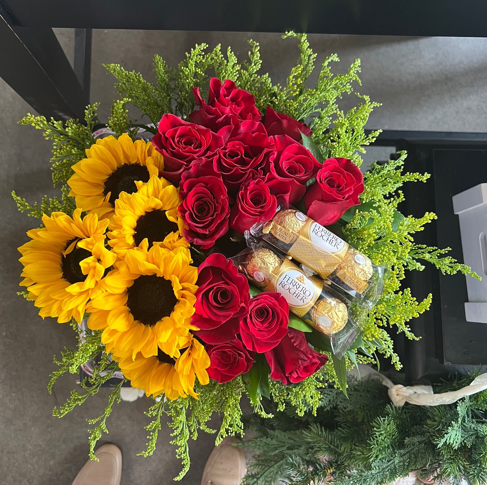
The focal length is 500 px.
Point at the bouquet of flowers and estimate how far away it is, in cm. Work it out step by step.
Position in the image: (193, 230)
Opposite edges: (50, 390), (367, 97)
Size in the image = sqrt((367 - 50)^2 + (390 - 97)^2) = 432 px
Physical size: about 39.0 cm
Distance = focal length * physical size / size in the image = 500 * 39.0 / 432 = 45.1 cm
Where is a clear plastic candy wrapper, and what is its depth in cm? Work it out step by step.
Position in the image: (323, 254)
Opposite edges: (270, 220), (382, 291)
Size in the image = sqrt((382 - 270)^2 + (291 - 220)^2) = 133 px
Physical size: about 11.9 cm
Distance = focal length * physical size / size in the image = 500 * 11.9 / 133 = 44.7 cm
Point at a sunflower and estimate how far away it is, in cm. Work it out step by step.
Position in the image: (65, 264)
Opposite edges: (50, 316), (81, 209)
Size in the image = sqrt((81 - 50)^2 + (316 - 209)^2) = 111 px
Physical size: about 9.4 cm
Distance = focal length * physical size / size in the image = 500 * 9.4 / 111 = 42.3 cm
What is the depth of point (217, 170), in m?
0.44
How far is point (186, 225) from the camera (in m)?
0.43
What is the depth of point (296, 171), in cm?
44.9
